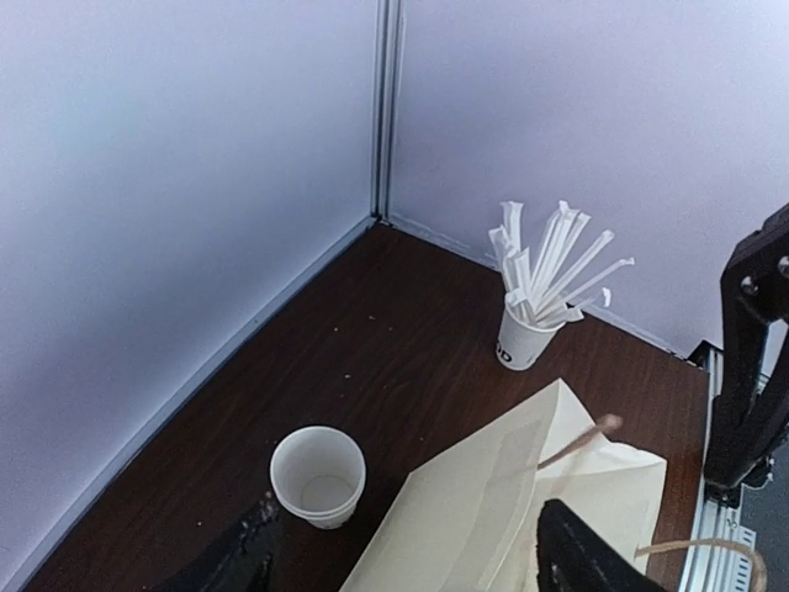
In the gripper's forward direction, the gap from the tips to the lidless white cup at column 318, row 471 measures 0.259 m.
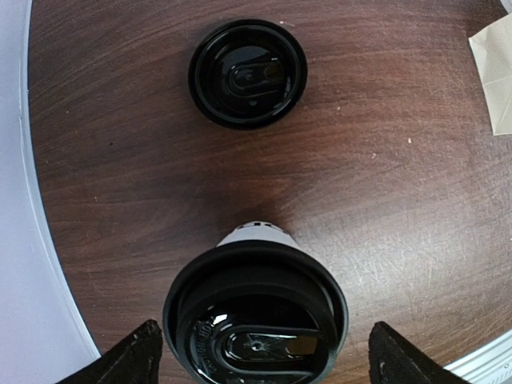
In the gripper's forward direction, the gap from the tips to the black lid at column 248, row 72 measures 0.160 m.
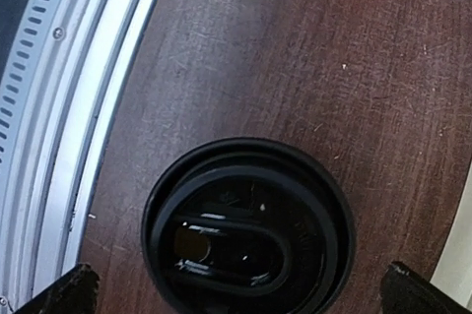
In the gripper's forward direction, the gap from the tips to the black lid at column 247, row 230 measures 0.024 m.
